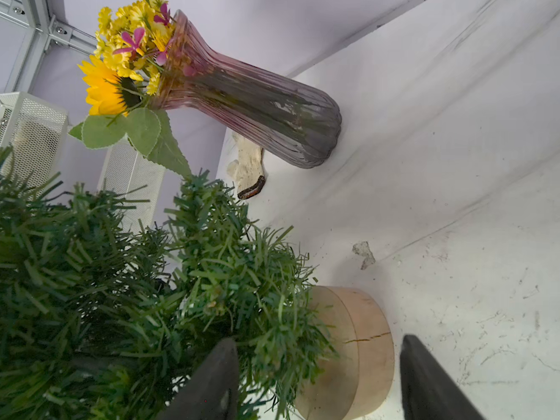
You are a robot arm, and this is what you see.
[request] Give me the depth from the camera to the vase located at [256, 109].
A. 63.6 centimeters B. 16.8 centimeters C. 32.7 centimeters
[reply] C
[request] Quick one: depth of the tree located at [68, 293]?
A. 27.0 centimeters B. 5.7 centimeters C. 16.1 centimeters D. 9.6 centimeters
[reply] C
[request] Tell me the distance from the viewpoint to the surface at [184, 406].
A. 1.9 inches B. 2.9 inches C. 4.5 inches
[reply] B
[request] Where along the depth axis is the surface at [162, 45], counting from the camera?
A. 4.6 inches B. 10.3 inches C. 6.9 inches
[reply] B
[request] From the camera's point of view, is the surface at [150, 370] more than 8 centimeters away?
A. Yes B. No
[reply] A
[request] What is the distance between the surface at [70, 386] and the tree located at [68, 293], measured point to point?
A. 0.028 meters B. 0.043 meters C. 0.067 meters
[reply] B
